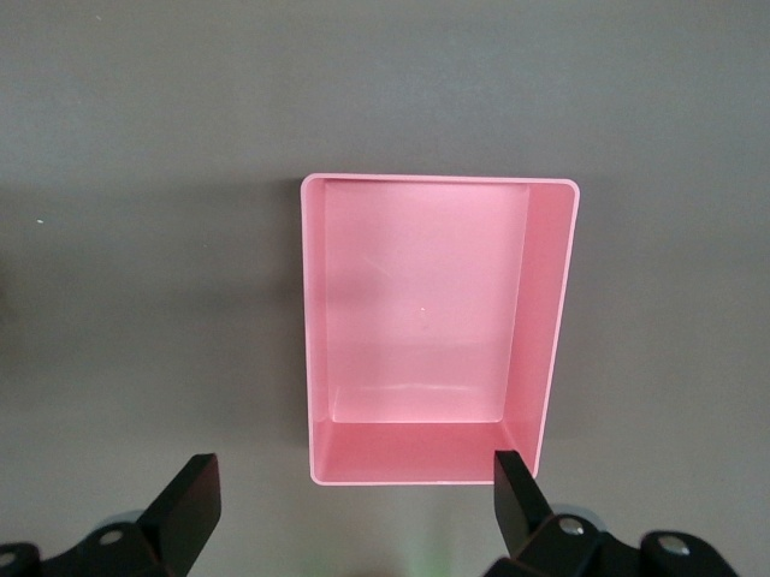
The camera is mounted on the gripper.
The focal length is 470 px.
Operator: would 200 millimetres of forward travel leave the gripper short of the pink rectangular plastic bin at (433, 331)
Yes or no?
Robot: Yes.
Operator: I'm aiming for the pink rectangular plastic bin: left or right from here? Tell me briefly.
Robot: Looks like right.
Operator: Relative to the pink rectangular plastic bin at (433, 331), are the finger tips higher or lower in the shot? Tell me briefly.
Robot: In the shot, the finger tips appear lower than the pink rectangular plastic bin at (433, 331).
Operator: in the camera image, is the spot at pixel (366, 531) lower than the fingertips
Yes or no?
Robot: Yes.
